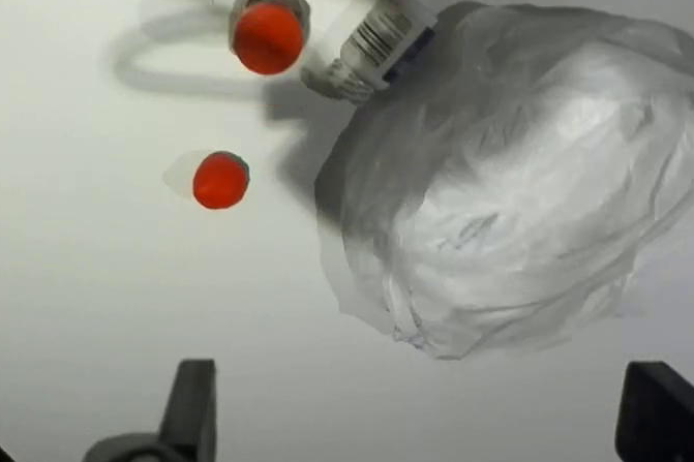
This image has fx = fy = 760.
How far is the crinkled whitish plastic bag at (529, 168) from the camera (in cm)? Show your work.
Real size ~ 33.1 cm
Edges: (381, 305), (679, 31)
Apparent size = sqrt((679 - 381)**2 + (305 - 31)**2) = 405 px
Depth = focal length * real size / apparent size = 760 * 33.1 / 405 = 62.1 cm
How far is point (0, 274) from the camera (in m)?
0.683
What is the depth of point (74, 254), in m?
0.676
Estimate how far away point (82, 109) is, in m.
0.607
